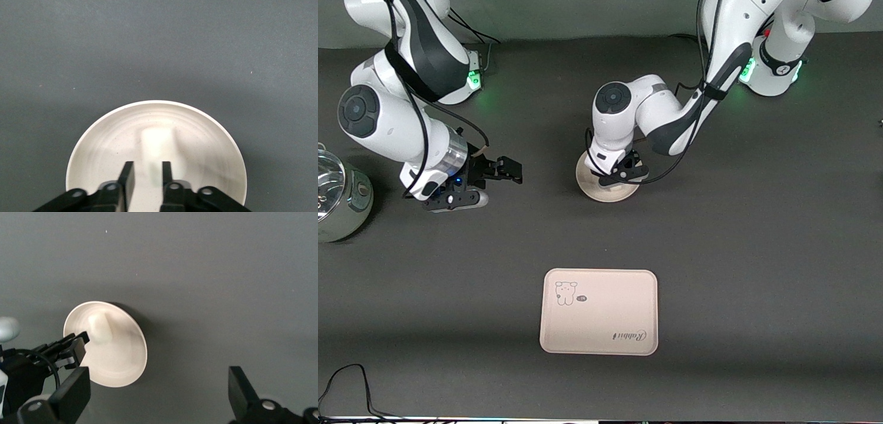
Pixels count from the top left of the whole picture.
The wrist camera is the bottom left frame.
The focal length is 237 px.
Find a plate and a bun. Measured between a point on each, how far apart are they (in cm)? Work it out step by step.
Plate: pixel (116, 361), depth ≈ 52.4 cm
Bun: pixel (100, 327), depth ≈ 51.0 cm
Offset across the image ≈ 8.3 cm
Depth offset = 52.4 - 51.0 = 1.4 cm
Straight-line distance = √(offset across the image² + depth offset²) = √(8.3² + 1.4²) = 8.4 cm
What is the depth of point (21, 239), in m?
0.511
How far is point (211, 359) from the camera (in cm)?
46.9
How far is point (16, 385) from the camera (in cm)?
30.9
